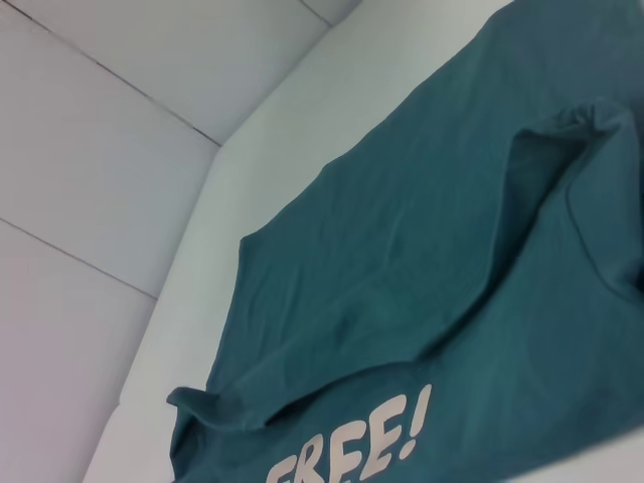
Question: what depth is the point at (566, 206) at
Measure in cm. Answer in JSON.
Answer: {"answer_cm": 33.0}

Question: So how far away from us is the point at (62, 144) in this picture? Measure in cm. Answer in JSON.
Answer: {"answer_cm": 104.4}

Question: Can you measure the point at (444, 414) to the point at (190, 131)? Measure in cm. Answer in JSON.
Answer: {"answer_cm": 99.2}

Question: How far is the point at (232, 334) from me, looking through this camera? Measure in cm. Answer in JSON.
Answer: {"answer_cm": 67.9}

Question: How much farther off is the point at (81, 55) than the point at (170, 383)? Measure in cm. Answer in JSON.
Answer: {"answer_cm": 33.5}

Question: how far behind the point at (444, 414), depth-wise, is the point at (190, 131)? Measure in cm. Answer in JSON.
Answer: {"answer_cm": 87.3}

Question: what is distance between the point at (566, 206) and the point at (62, 144)
Measure in cm. Answer in JSON.
Answer: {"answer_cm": 93.1}

